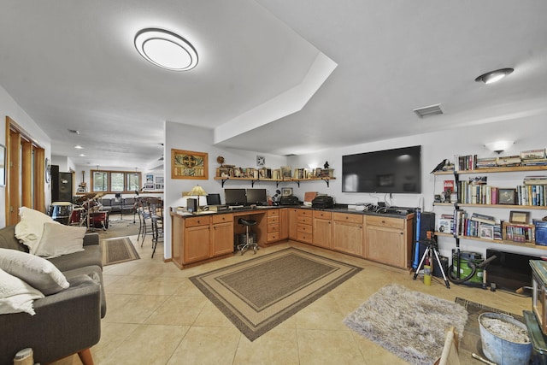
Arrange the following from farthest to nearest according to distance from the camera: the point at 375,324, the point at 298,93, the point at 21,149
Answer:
the point at 21,149 > the point at 298,93 > the point at 375,324

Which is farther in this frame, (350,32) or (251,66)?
(251,66)

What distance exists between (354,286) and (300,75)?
8.75 feet

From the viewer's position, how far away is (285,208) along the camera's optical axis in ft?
15.8

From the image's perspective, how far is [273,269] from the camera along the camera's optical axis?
3236 mm

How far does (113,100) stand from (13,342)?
2.68 m

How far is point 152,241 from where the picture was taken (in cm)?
481

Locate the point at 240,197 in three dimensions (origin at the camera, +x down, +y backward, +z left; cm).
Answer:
(32, -459, 73)

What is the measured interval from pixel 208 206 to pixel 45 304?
2.63 meters

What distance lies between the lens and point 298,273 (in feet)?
10.2

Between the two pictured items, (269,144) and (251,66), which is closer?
(251,66)

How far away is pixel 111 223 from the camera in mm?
7523

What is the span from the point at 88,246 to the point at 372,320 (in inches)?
141

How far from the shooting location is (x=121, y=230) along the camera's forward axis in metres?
6.38

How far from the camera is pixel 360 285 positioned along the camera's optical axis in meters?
2.73

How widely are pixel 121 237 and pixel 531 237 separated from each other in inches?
307

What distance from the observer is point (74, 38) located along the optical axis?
162cm

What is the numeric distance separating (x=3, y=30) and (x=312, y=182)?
4.96m

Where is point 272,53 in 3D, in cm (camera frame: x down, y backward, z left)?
(-111, -178, 1)

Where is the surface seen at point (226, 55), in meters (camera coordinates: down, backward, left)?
(-1.12, -1.81, 0.42)

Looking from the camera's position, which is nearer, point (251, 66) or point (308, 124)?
point (251, 66)

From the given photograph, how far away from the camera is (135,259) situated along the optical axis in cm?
376

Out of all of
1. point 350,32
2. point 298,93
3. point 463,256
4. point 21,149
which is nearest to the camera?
point 350,32
